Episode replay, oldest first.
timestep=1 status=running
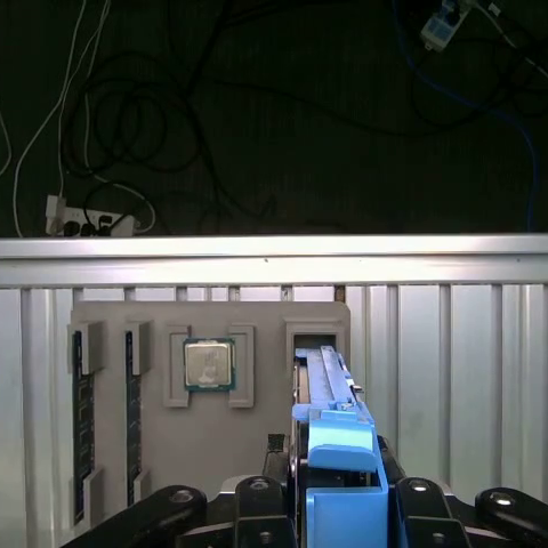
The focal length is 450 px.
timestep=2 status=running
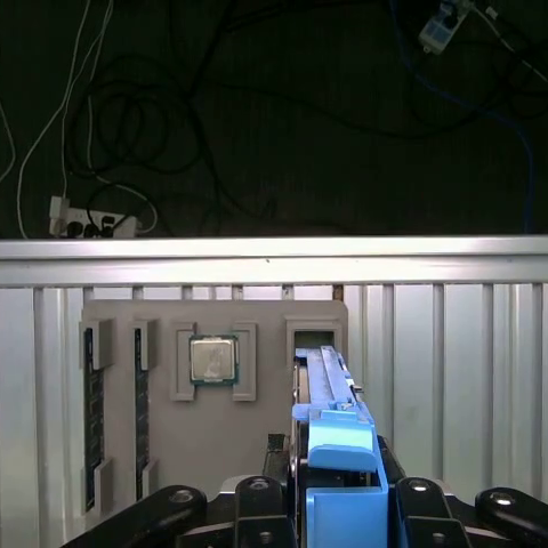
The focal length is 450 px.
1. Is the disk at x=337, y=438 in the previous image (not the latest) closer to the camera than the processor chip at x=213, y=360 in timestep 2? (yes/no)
yes
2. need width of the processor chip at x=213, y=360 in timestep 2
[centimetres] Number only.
3.5
